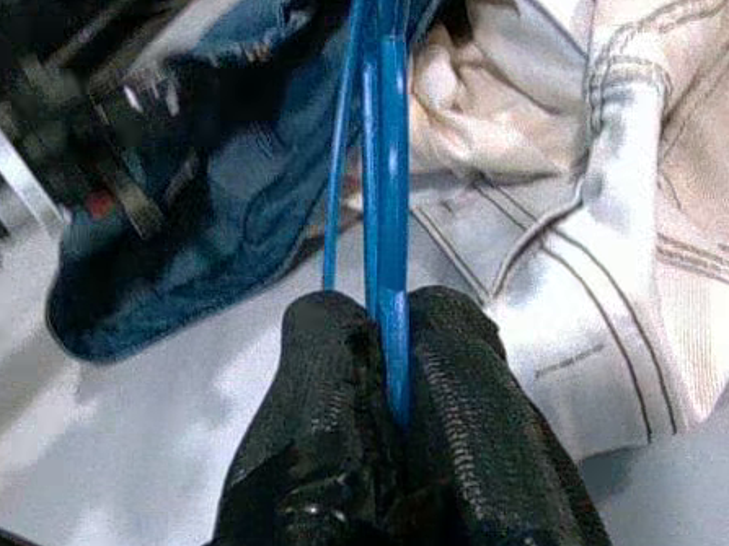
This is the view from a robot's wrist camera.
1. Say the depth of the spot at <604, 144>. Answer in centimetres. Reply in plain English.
From where the picture was taken, the spot at <604, 144> is about 19.3 centimetres away.
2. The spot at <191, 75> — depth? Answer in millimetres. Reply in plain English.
Along the camera's viewing axis, the spot at <191, 75> is 268 millimetres out.
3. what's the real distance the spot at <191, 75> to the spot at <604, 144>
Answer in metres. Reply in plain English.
A straight line from the spot at <191, 75> to the spot at <604, 144> would be 0.165 metres long.
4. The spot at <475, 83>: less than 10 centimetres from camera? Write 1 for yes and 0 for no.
0
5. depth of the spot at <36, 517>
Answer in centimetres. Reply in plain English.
The z-distance from the camera to the spot at <36, 517> is 28.2 centimetres.
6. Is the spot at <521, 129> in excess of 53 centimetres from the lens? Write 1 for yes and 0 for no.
0
